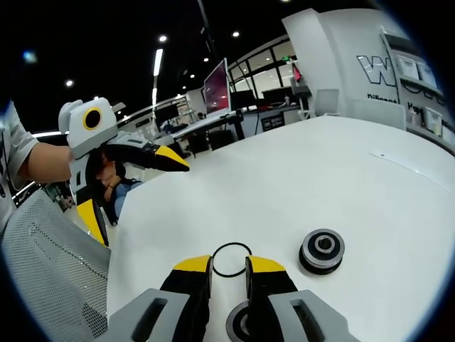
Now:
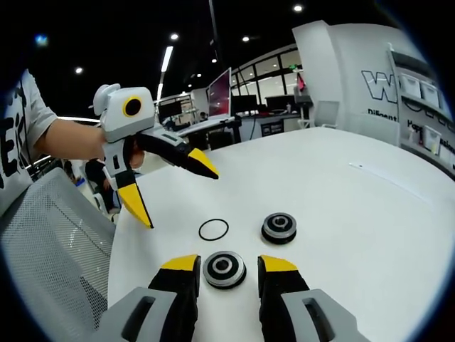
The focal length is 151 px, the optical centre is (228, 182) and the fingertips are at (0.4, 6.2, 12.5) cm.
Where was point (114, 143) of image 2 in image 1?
[80, 159]
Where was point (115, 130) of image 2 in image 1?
[79, 146]
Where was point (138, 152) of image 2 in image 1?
[108, 164]
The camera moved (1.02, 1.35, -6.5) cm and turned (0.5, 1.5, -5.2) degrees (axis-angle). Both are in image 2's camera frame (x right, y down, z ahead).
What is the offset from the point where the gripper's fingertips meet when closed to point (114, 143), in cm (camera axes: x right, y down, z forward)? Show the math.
Same point in image 1: (80, 159)
Lens distortion: too large to triangulate
Depth by eye ≈ 14.9 cm
Right of the camera ≈ -14.8 cm
Down from the camera ≈ -5.0 cm
Offset = (right, down, depth) - fingertips = (-14.8, -5.0, 14.9) - (0.4, 6.2, 12.5) = (-15.2, -11.2, 2.4) cm
Would closing now pinch that exact spot? no
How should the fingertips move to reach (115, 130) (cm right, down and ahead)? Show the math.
Same point in image 1: (79, 146)
Lens distortion: too large to triangulate
Depth by eye ≈ 14.0 cm
Right of the camera ≈ -14.0 cm
Down from the camera ≈ -6.3 cm
Offset = (right, down, depth) - fingertips = (-14.0, -6.3, 14.0) - (0.4, 6.2, 12.5) = (-14.4, -12.5, 1.5) cm
Would closing now pinch that exact spot? no
